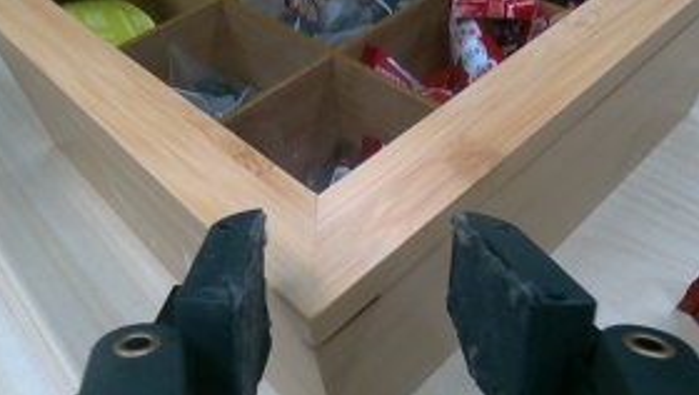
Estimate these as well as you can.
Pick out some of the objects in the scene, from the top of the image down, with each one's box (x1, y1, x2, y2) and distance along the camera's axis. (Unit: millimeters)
1. red snack bar: [529, 2, 569, 42]; 189 mm
2. red snack bar: [449, 15, 504, 92]; 179 mm
3. clear plastic packet: [167, 45, 255, 120]; 228 mm
4. red snack bar: [359, 45, 422, 90]; 193 mm
5. red snack bar: [422, 62, 462, 102]; 223 mm
6. red snack bar: [359, 135, 384, 160]; 197 mm

